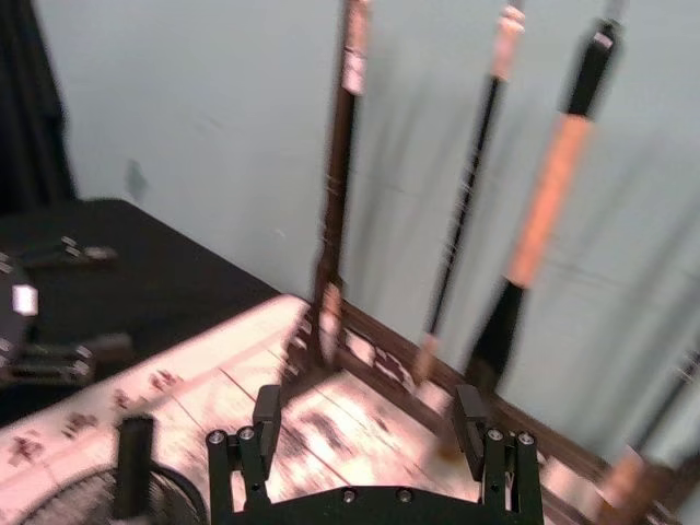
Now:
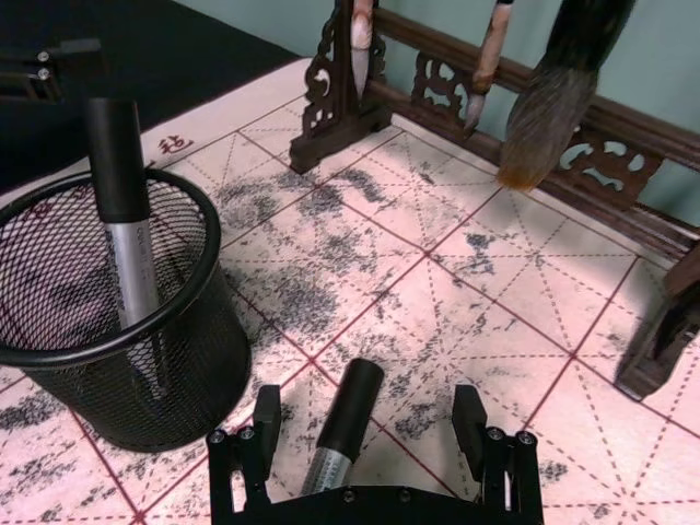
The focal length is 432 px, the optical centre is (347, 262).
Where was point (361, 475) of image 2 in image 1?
out of view
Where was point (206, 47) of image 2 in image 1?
[201, 281]
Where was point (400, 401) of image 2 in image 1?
out of view
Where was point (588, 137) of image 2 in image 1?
hidden
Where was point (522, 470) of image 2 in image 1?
on the gripper
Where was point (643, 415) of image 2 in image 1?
out of view
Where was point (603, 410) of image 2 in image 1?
out of view
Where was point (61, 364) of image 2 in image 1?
out of view
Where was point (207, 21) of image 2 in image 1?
[204, 254]
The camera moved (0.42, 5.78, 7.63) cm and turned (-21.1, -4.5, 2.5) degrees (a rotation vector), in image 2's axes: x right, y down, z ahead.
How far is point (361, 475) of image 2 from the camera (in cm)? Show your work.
In image 1: out of view, so can't triangulate
Depth by eye ≈ 19.0 cm
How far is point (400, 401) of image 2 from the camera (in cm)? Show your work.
In image 1: out of view, so can't triangulate
Depth by eye ≈ 21.0 cm
